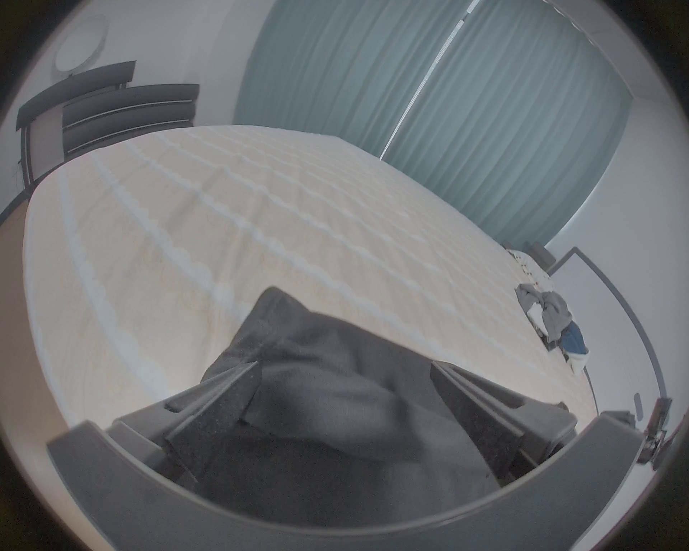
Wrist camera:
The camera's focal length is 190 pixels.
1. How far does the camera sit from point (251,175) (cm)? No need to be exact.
about 26 cm
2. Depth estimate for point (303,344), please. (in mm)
about 126 mm
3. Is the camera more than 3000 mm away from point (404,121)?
no
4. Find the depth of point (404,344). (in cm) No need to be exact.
about 17 cm
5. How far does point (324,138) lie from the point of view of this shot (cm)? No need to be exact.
about 86 cm
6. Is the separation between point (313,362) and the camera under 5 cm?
no
